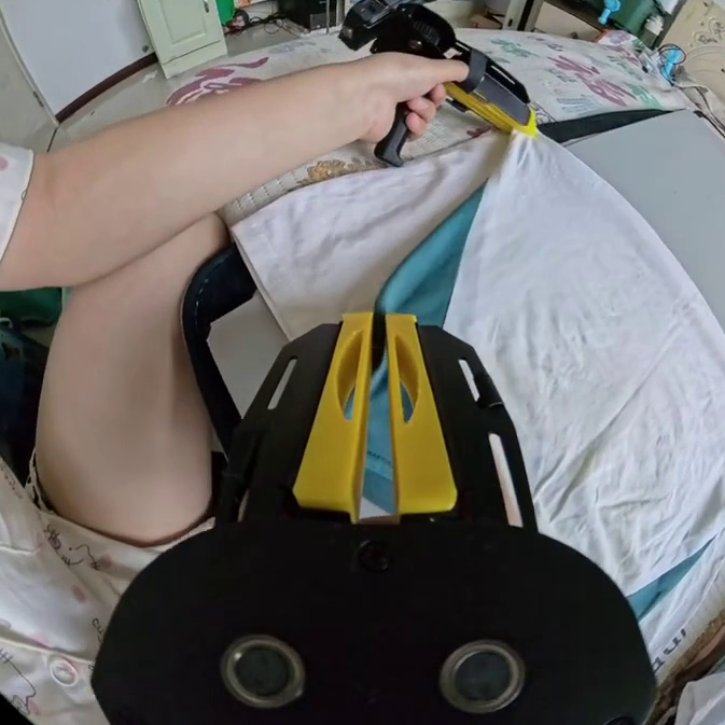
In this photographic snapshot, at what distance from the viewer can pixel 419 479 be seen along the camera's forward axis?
0.067 m

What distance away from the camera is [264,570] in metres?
0.048

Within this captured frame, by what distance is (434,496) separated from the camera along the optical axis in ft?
0.208

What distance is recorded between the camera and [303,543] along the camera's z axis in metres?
0.052

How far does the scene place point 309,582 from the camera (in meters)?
0.046

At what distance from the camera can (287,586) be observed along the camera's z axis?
46mm

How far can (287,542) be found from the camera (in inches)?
2.04
